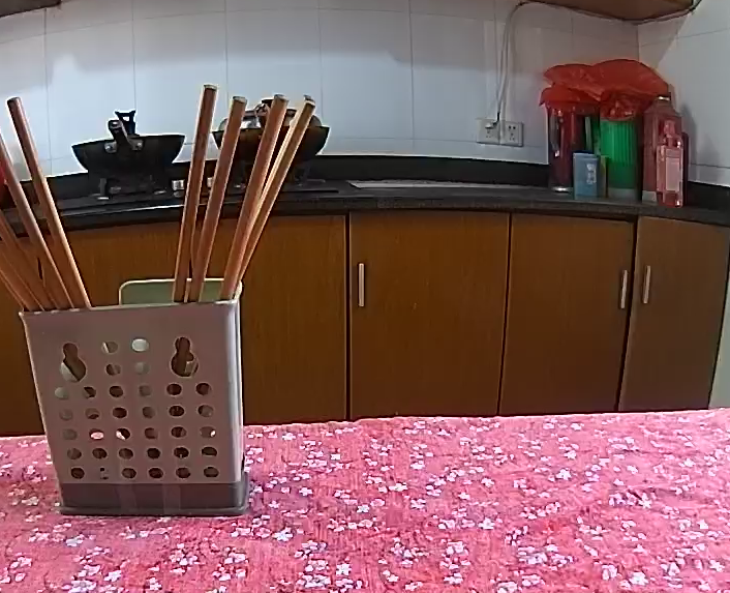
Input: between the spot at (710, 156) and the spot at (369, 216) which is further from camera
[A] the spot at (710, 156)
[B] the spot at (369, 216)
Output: A
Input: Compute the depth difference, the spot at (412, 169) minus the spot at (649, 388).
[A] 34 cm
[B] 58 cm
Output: A
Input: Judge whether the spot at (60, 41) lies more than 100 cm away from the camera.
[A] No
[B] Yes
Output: B
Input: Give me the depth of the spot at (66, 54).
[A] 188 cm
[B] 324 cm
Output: A
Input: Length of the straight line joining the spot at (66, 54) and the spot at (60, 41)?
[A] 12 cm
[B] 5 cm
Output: B
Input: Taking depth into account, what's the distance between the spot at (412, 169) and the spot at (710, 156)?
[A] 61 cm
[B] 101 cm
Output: B
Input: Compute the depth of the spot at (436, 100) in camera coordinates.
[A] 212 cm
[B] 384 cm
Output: A
